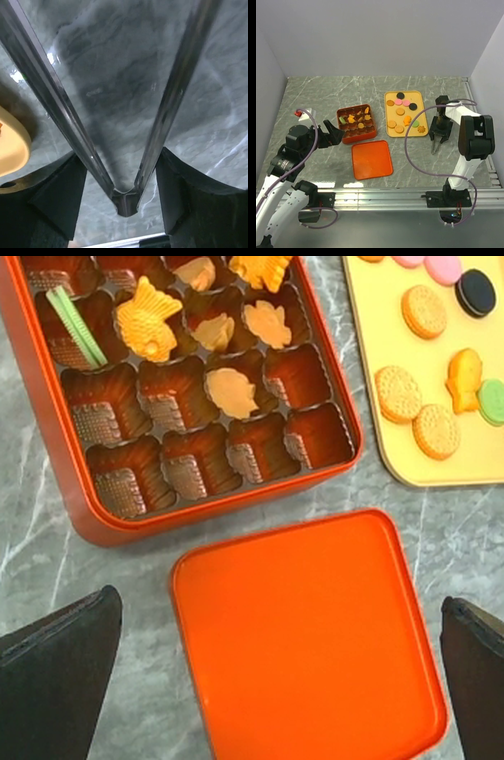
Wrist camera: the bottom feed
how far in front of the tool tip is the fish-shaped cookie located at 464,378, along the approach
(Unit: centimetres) 35.3 cm
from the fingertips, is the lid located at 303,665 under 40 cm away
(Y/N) Y
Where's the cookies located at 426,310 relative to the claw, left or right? right
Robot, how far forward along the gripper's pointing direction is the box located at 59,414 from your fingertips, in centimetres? 14.8 cm
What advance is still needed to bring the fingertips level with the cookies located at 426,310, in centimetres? 39.6 cm
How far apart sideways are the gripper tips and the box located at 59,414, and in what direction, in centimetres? left 11.9 cm
